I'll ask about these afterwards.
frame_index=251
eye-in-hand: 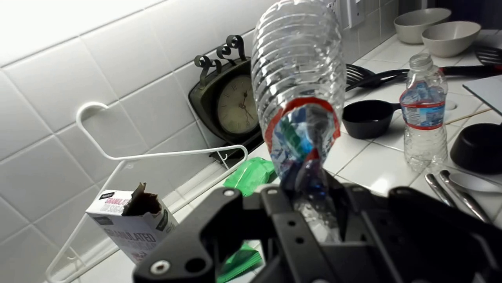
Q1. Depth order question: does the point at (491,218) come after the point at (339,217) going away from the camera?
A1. yes

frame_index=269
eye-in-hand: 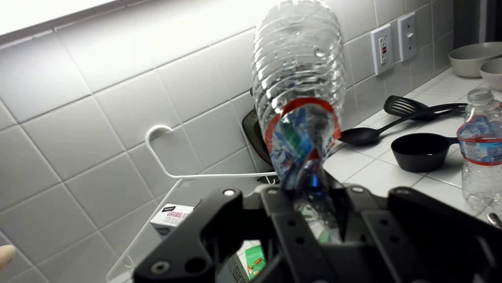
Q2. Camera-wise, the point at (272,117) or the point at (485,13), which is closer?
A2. the point at (272,117)

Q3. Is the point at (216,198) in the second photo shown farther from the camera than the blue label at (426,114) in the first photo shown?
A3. no

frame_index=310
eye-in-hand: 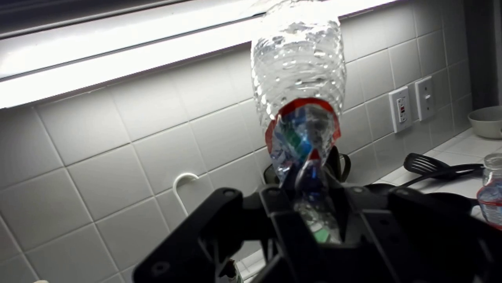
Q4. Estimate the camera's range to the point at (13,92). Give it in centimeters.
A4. 39.1 cm

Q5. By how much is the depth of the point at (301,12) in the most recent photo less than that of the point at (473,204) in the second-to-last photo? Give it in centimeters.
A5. 28.9 cm

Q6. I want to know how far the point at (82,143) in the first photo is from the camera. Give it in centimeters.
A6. 49.9 cm

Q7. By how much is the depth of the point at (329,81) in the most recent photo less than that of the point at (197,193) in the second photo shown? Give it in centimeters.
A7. 46.1 cm

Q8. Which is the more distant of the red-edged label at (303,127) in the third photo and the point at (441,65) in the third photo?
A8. the point at (441,65) in the third photo

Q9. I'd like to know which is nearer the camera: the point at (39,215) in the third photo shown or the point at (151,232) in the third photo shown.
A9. the point at (39,215) in the third photo shown

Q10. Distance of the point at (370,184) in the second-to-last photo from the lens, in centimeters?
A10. 58.2 cm

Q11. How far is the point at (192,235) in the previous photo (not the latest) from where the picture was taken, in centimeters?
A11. 9.8 cm

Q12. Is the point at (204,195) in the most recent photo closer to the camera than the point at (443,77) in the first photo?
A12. no

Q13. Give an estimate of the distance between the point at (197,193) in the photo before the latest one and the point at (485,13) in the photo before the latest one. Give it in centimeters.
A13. 93.9 cm

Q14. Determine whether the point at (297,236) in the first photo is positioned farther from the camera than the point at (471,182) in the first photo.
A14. no

